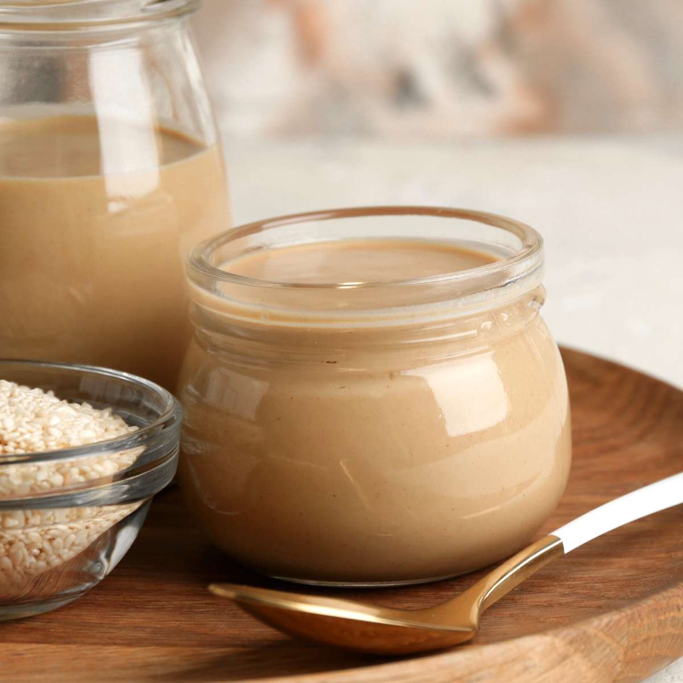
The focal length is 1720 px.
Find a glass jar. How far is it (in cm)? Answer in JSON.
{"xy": [373, 403], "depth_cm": 32.3}
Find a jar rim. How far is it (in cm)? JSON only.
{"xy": [361, 296], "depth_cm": 32.6}
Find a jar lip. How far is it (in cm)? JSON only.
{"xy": [308, 216], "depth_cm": 38.5}
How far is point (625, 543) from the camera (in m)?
0.356
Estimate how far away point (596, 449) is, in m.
0.410
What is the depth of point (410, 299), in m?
0.326
